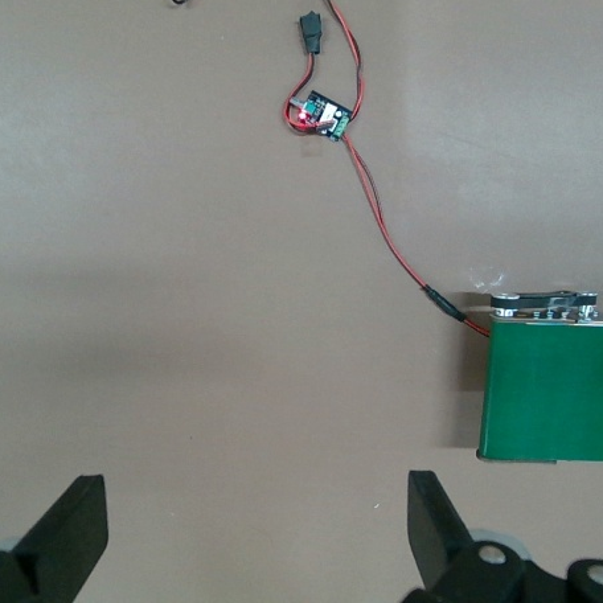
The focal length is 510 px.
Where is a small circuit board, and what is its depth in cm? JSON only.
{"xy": [319, 110], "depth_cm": 53.7}
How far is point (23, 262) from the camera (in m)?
0.574
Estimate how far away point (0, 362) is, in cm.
59.4
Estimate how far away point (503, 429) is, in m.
0.536
